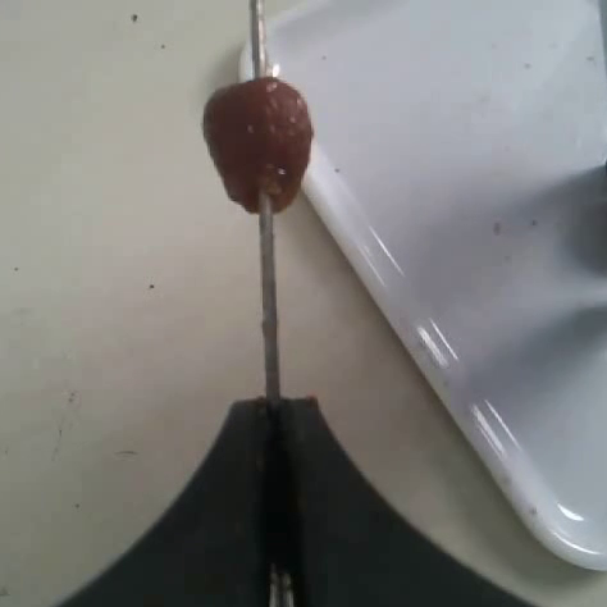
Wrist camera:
The real width of the dark reddish-brown wrinkled date at [259, 131] is roughly two centimetres.
Of the dark reddish-brown wrinkled date at [259, 131] and the white tray, the shallower in depth is the dark reddish-brown wrinkled date.
